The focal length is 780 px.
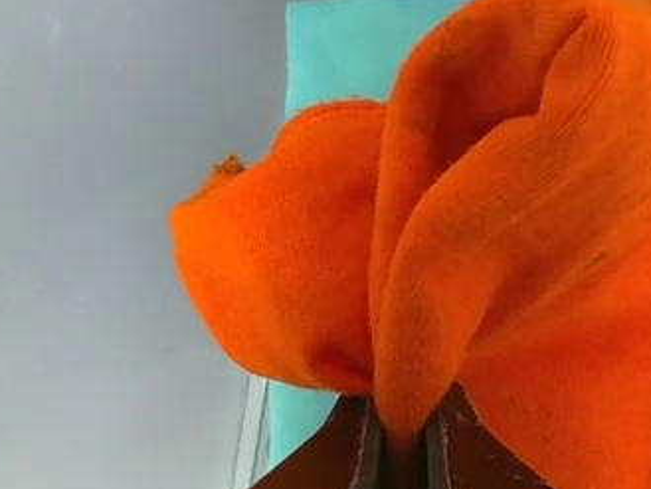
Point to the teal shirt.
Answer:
(343, 48)

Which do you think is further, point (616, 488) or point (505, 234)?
point (616, 488)

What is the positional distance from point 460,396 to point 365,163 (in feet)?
0.133

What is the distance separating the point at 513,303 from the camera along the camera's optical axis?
0.439 ft

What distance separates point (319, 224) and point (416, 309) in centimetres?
2.3

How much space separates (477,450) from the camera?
0.313ft

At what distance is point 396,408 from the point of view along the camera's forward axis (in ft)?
0.363

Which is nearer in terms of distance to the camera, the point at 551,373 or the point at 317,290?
the point at 317,290

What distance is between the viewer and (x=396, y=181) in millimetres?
121

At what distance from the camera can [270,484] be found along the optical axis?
0.289 feet

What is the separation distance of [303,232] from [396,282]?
2.0 centimetres

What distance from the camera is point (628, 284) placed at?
15.0 cm

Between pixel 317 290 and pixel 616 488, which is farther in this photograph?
pixel 616 488

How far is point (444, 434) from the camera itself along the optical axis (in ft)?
0.337

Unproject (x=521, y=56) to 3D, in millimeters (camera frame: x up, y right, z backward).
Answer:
(29, 30, -119)

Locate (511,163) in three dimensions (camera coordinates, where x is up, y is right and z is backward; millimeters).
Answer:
(12, 28, -115)

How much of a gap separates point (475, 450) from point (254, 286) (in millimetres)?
46

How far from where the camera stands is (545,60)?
0.118 meters
